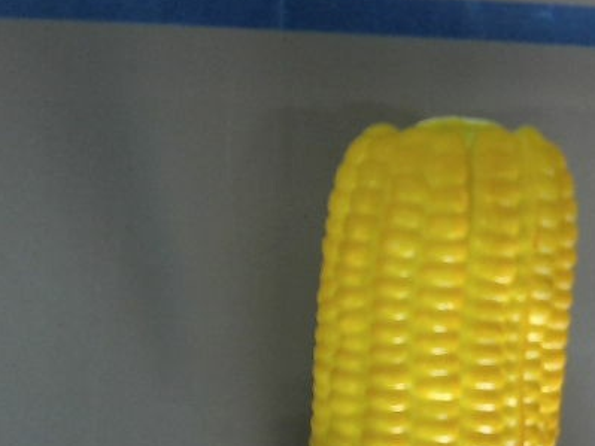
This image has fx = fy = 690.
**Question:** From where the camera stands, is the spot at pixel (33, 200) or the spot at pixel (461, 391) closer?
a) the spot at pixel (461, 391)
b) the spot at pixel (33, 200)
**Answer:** a)

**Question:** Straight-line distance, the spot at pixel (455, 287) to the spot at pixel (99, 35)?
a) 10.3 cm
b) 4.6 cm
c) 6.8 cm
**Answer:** a)

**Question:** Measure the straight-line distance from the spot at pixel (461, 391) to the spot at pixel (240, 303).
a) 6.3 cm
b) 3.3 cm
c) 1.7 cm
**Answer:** a)

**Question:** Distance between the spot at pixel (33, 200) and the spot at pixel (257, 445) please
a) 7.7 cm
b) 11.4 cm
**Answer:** a)

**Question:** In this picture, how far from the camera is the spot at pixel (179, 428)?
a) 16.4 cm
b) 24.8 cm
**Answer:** a)

